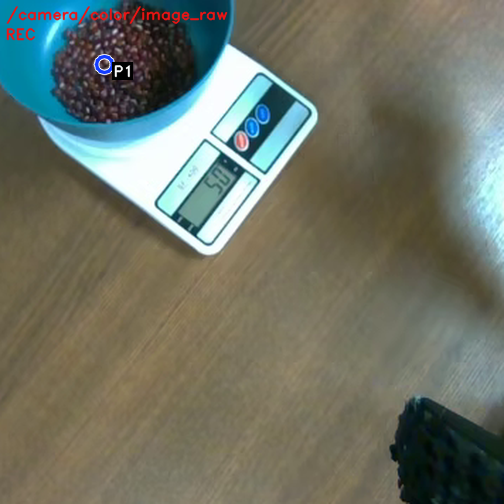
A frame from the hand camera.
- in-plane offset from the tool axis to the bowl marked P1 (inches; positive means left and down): [2.7, -1.9]
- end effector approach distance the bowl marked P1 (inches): 12.2
